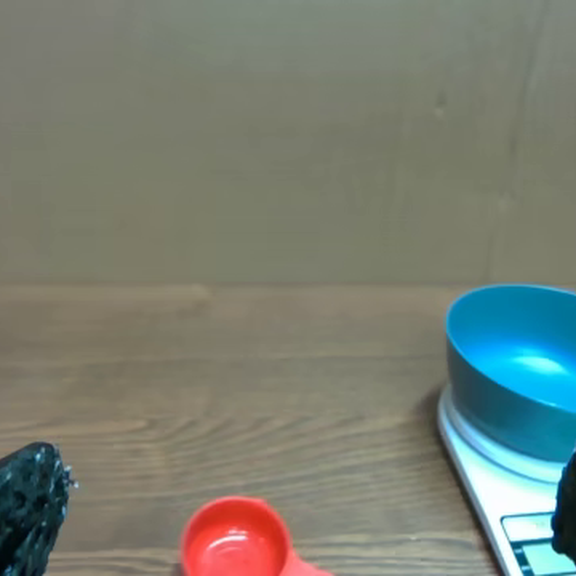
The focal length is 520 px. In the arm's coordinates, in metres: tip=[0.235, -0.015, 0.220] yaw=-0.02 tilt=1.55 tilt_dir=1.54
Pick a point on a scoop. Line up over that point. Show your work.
Scoop: at (234, 544)
Going straight down, the gripper lands: below the image
Offset right in the image: about -0.037 m
Offset up in the image: about 0.145 m
Image right, in the arm's axes = (cos(yaw), sin(yaw)) = (cos(-0.02), sin(-0.02)) = (1.000, -0.020)
Image up, in the arm's axes = (-sin(yaw), cos(yaw)) = (0.020, 1.000)
Move = offset right * image right + offset up * image up = -0.037 * (1.000, -0.020) + 0.145 * (0.020, 1.000) = (-0.034, 0.146) m
Goal = tip + move = (0.235, -0.015) + (-0.034, 0.146) = (0.201, 0.131) m
Length of the move = sqrt((-0.034)^2 + 0.146^2) = 0.150 m
Lined up already (within 0.02 m)? 0.150 >= 0.02, so no
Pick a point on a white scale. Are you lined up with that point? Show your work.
White scale: at (508, 479)
Going straight down, the gripper lands: below the image
Offset right in the image: about 0.148 m
Offset up in the image: about 0.194 m
Image right, in the arm's axes = (cos(yaw), sin(yaw)) = (cos(-0.02), sin(-0.02)) = (1.000, -0.020)
Image up, in the arm's axes = (-sin(yaw), cos(yaw)) = (0.020, 1.000)
Move = offset right * image right + offset up * image up = 0.148 * (1.000, -0.020) + 0.194 * (0.020, 1.000) = (0.152, 0.191) m
Goal = tip + move = (0.235, -0.015) + (0.152, 0.191) = (0.387, 0.176) m
Length of the move = sqrt(0.152^2 + 0.191^2) = 0.244 m
Lined up (within 0.02 m)? 0.244 >= 0.02, so no
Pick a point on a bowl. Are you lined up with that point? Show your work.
Bowl: at (565, 373)
Going straight down, the gripper lands: below the image
Offset right in the image: about 0.227 m
Offset up in the image: about 0.296 m
Image right, in the arm's axes = (cos(yaw), sin(yaw)) = (cos(-0.02), sin(-0.02)) = (1.000, -0.020)
Image up, in the arm's axes = (-sin(yaw), cos(yaw)) = (0.020, 1.000)
Move = offset right * image right + offset up * image up = 0.227 * (1.000, -0.020) + 0.296 * (0.020, 1.000) = (0.233, 0.291) m
Goal = tip + move = (0.235, -0.015) + (0.233, 0.291) = (0.468, 0.276) m
Length of the move = sqrt(0.233^2 + 0.291^2) = 0.373 m
Lined up (within 0.02 m)? 0.373 >= 0.02, so no
